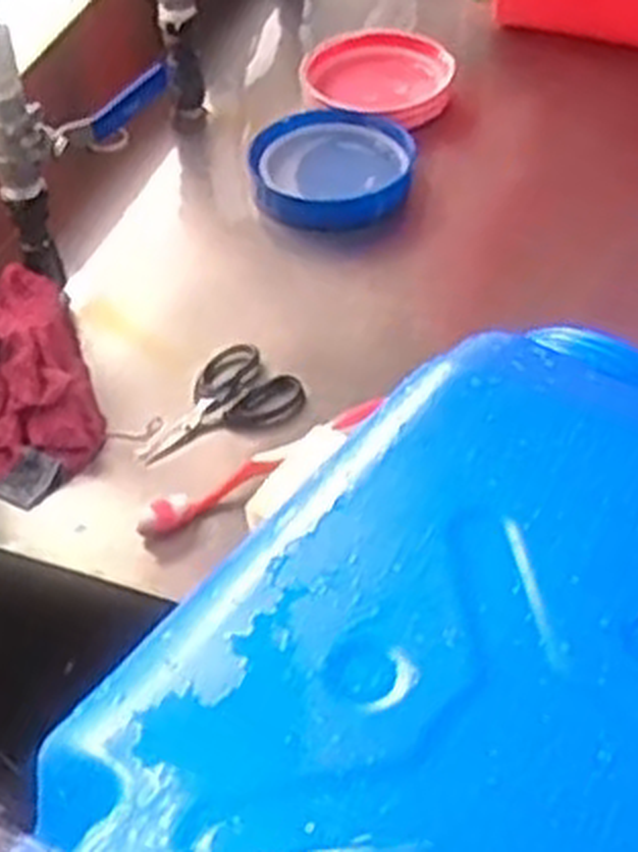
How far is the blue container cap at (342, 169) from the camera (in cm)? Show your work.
Edges: (247, 165), (415, 165)
True size ≈ 12.6 cm
Size in pixels = 415 - 247 = 168 px
Focal length ≈ 1180 px
Distance from the camera = focal length · true size / size in pixels = 1180 · 12.6 / 168 = 88.5 cm
